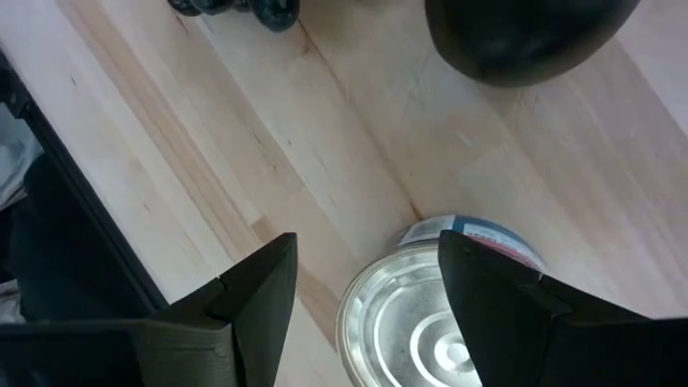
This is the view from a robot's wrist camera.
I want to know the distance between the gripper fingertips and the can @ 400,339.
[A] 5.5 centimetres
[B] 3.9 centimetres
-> [B] 3.9 centimetres
